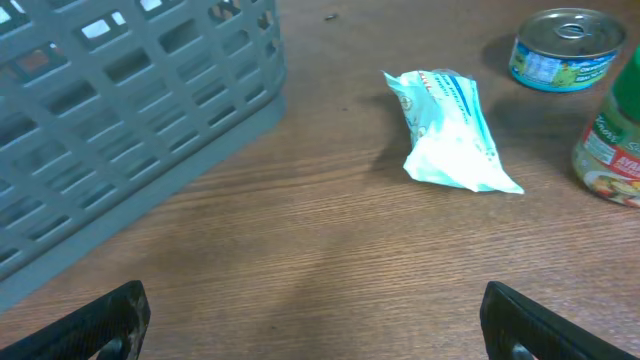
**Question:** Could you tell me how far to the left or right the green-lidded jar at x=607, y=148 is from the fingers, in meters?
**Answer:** right by 0.170 meters

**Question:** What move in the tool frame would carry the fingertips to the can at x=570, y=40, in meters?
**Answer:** right by 0.206 meters / up by 0.065 meters / forward by 0.216 meters

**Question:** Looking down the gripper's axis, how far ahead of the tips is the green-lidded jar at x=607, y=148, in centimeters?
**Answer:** around 10.9 centimeters

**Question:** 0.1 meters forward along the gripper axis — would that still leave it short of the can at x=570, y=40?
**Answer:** yes

